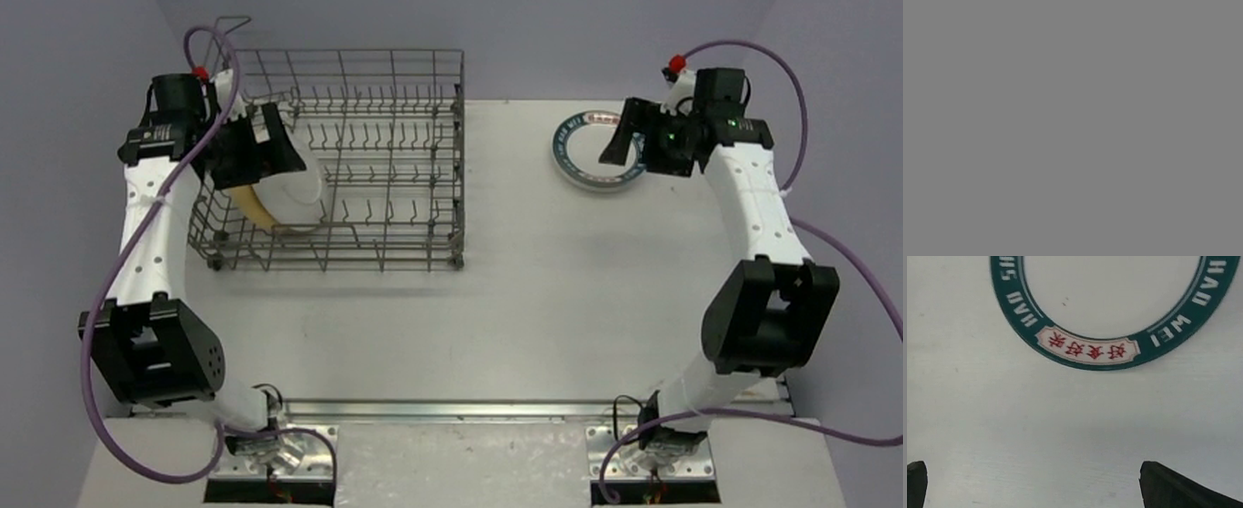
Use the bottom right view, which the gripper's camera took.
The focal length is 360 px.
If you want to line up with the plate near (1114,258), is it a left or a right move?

right

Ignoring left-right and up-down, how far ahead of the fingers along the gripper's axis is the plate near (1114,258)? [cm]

23.4

